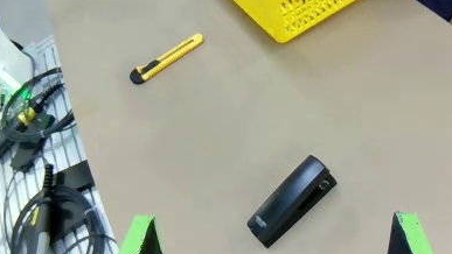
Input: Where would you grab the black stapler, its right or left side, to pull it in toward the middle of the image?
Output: Left.
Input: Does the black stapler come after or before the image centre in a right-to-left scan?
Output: Before.
